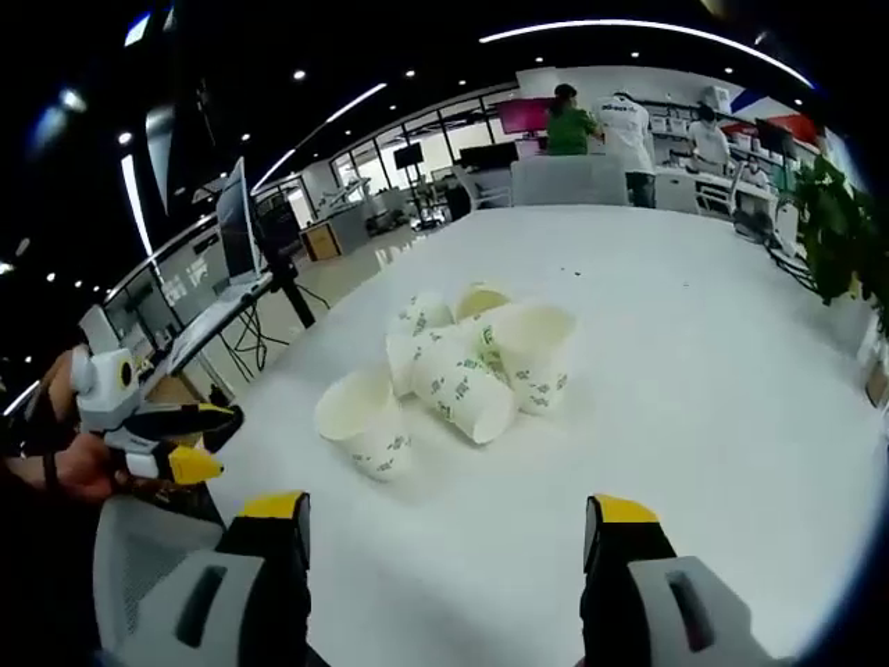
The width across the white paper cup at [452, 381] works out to 5.8 cm.
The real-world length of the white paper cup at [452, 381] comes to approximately 10.2 cm.
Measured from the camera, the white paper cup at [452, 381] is 24.9 cm away.
